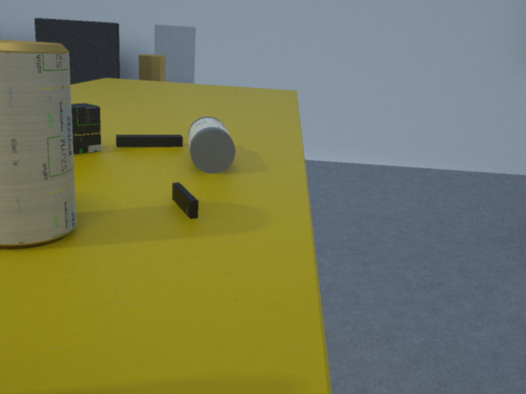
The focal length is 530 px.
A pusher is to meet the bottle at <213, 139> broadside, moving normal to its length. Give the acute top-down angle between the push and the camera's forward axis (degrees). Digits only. 81
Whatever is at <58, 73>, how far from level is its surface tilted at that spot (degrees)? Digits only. 90
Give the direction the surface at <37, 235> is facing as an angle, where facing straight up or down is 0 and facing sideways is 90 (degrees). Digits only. 90
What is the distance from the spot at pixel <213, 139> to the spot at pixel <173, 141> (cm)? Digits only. 13.7
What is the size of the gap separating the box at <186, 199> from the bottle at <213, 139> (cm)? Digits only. 8.9
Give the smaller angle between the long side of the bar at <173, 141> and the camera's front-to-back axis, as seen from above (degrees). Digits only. 71
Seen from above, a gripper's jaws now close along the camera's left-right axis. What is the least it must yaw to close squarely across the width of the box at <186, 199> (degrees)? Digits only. 25
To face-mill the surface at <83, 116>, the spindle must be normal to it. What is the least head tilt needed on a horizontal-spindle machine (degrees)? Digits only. 0
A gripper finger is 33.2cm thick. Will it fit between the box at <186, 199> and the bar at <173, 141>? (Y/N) N
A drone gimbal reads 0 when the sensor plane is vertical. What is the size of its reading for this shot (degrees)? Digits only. 17
